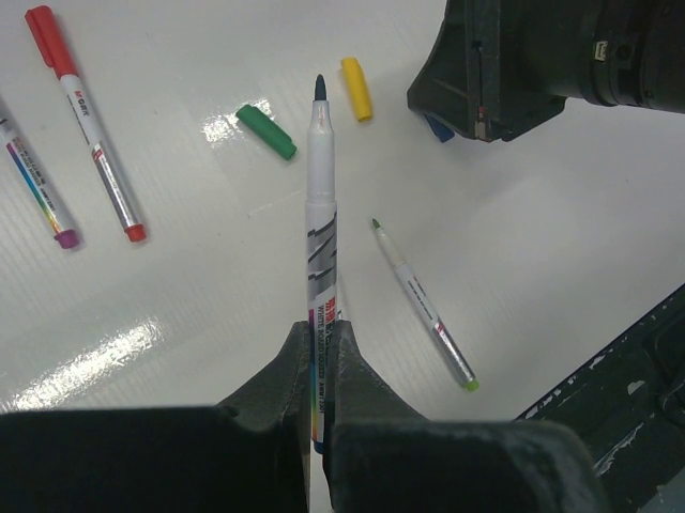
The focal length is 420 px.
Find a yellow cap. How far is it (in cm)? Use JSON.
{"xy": [353, 72], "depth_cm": 27.6}
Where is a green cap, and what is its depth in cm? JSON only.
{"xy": [270, 133], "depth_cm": 25.9}
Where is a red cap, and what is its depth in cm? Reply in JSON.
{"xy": [41, 20], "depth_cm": 22.9}
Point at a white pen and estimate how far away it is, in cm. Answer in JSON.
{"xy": [460, 368], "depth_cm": 28.1}
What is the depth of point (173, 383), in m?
0.24
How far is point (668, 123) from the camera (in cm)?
35.8
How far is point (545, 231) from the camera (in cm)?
31.7
